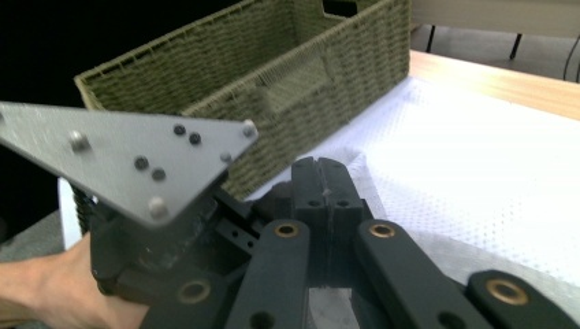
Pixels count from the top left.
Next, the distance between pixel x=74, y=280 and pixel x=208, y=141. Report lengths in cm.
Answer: Best guess: 11.8cm.
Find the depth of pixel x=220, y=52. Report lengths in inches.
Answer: 20.0in or so.
